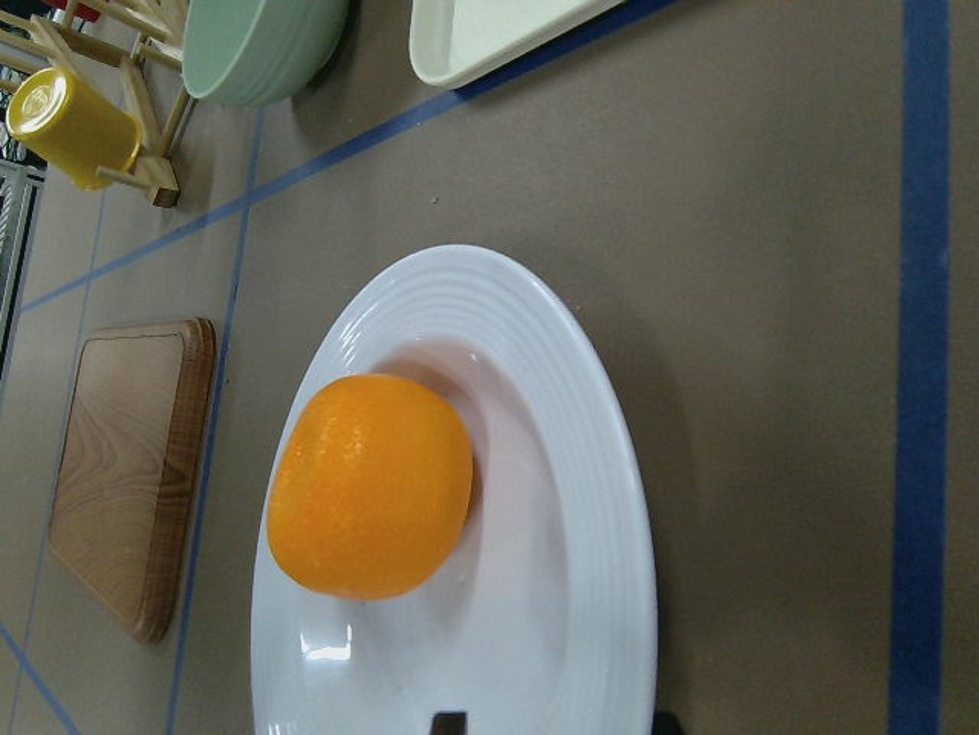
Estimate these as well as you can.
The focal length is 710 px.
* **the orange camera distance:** 21.6 centimeters
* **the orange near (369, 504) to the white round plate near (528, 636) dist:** 6.3 centimeters
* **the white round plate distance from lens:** 21.5 centimeters
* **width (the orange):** 6.5 centimeters
